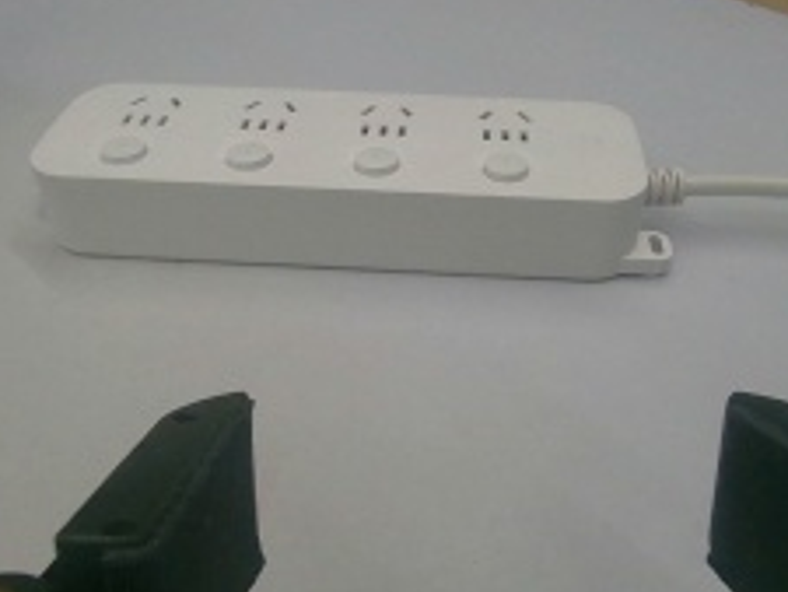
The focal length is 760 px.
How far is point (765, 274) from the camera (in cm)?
25.8
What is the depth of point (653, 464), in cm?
20.2
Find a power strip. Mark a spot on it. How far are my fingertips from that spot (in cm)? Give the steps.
Where the fingertips would meet: pixel (462, 439), depth ~ 11.2 cm
Power strip: pixel (436, 183), depth ~ 23.7 cm
Ahead = object depth - fingertip depth = 23.7 - 11.2 = 12.5 cm
Right of the fingertips ~ 0.2 cm
Down from the fingertips ~ -7.2 cm
Distance = sqrt(ahead**2 + right**2 + down**2) = sqrt(12.5**2 + 0.2**2 + (-7.2)**2) = 14.4 cm
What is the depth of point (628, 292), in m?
0.251
